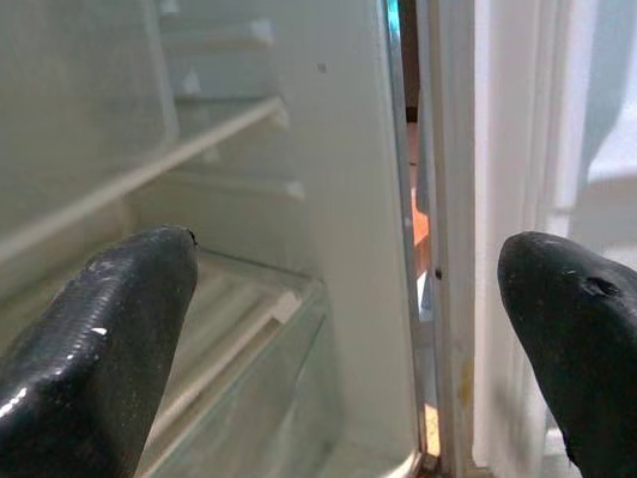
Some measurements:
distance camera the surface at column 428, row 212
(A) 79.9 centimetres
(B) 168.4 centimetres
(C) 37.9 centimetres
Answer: (C) 37.9 centimetres
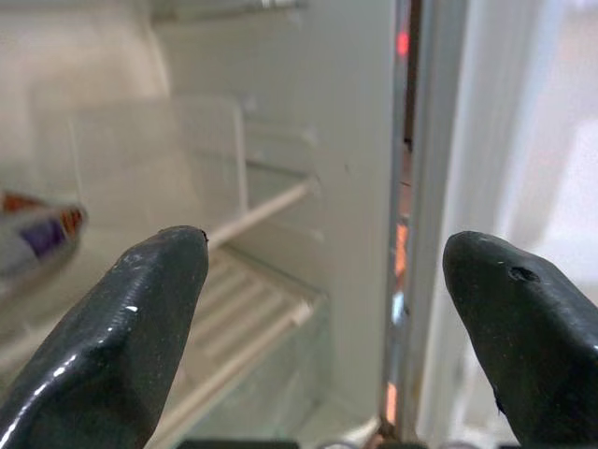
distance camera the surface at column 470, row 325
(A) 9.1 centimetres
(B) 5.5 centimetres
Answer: (A) 9.1 centimetres
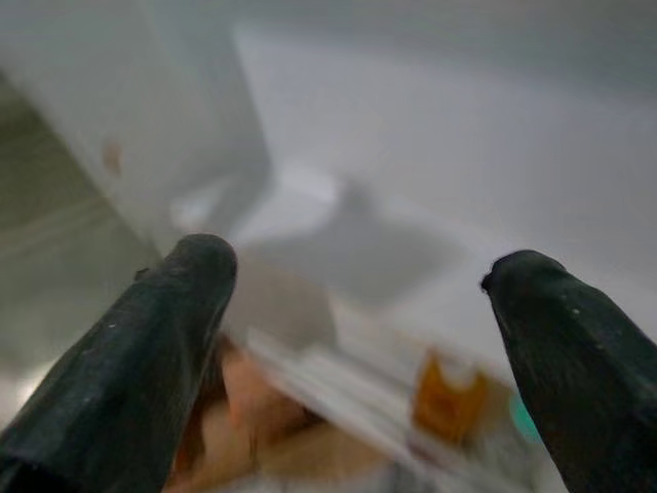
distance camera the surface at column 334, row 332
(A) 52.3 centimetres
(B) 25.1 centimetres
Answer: (A) 52.3 centimetres
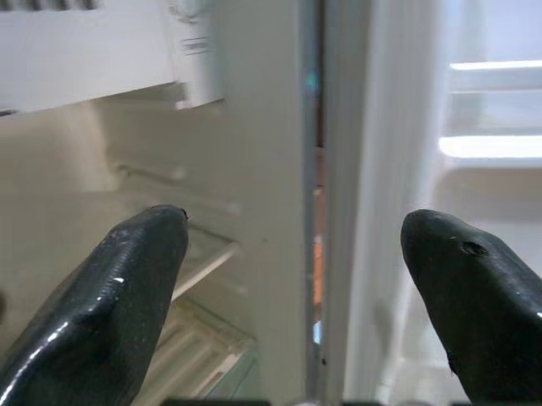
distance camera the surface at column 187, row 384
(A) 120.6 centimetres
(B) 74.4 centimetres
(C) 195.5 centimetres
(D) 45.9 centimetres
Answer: (D) 45.9 centimetres
